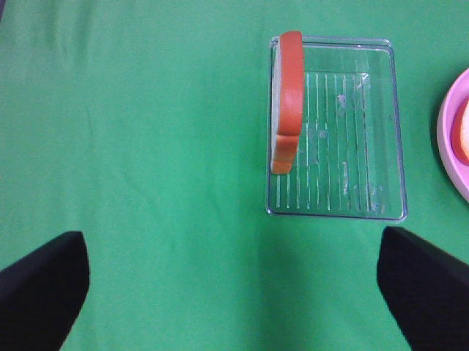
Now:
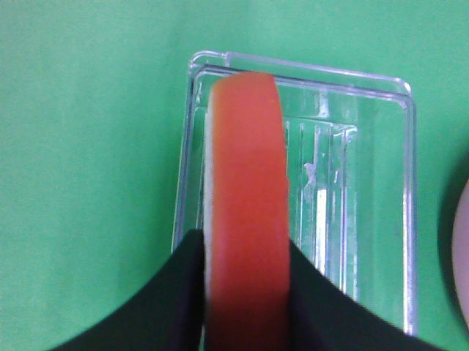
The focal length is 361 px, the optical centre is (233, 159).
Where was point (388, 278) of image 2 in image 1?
[392, 152]
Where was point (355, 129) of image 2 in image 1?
[368, 75]
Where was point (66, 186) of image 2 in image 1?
[209, 113]
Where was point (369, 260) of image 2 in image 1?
[382, 146]
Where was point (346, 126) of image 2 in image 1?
[362, 74]
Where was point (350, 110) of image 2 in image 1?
[361, 62]
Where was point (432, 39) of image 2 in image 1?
[418, 19]
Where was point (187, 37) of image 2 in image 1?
[265, 35]
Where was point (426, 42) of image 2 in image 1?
[414, 22]
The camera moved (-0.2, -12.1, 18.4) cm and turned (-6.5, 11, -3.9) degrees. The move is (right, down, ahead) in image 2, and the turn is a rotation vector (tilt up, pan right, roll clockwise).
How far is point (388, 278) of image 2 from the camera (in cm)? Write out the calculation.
Same point in image 1: (392, 152)
Lens distortion: small
Corrected for the turn = (392, 152) rotated by (6.5, -11, 3.9) degrees = (317, 120)
Parallax in y = 120 - 278 = -158 px
Pixels from centre = 120 - 159 = -39 px
Depth = (focal length * move down - pixels from centre * move ahead) / parallax = (361 * (-12.1) - (-39) * 18.4) / (-158) = (-4368.1 - (-717.6)) / (-158) = -3650.5 / (-158) = 23.1 cm
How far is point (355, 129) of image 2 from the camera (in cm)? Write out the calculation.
Same point in image 1: (368, 75)
Lens distortion: small
Corrected for the turn = (368, 75) rotated by (6.5, -11, 3.9) degrees = (303, 43)
Parallax in y = 43 - 129 = -86 px
Pixels from centre = 43 - 159 = -116 px
Depth = (focal length * move down - pixels from centre * move ahead) / parallax = (361 * (-12.1) - (-116) * 18.4) / (-86) = (-4368.1 - (-2134.4)) / (-86) = -2233.7 / (-86) = 26.0 cm
